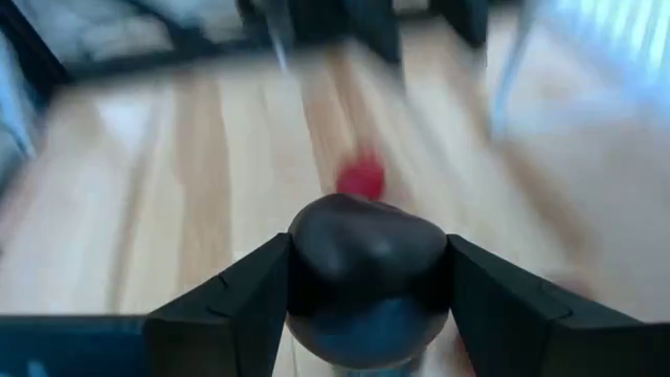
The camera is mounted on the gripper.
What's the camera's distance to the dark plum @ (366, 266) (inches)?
3.3 in
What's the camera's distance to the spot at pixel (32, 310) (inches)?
10.7 in
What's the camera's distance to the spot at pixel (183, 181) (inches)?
13.7 in
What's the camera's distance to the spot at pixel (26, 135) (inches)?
15.5 in
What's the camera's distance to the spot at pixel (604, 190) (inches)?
12.2 in
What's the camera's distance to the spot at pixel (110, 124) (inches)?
16.4 in
